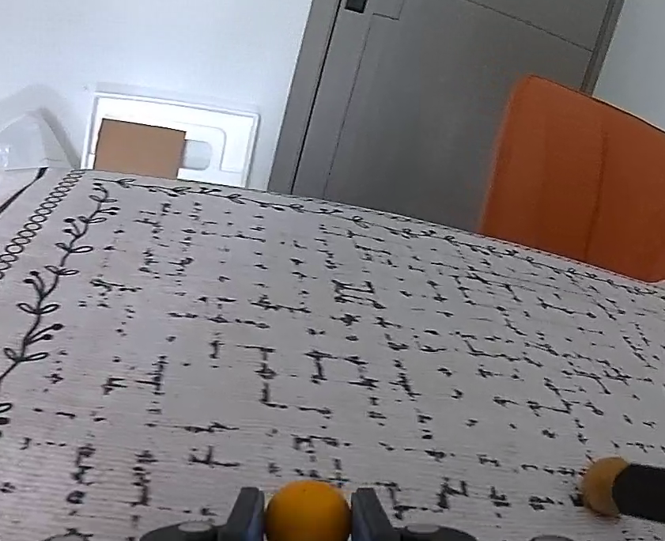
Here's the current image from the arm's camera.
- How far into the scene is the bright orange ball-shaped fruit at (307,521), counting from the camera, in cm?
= 12.4
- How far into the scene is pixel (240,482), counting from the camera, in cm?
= 18.9
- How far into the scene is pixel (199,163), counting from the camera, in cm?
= 163.6
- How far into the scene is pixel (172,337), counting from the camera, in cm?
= 25.8
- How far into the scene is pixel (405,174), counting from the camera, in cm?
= 175.5
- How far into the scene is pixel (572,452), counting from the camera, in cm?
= 25.4
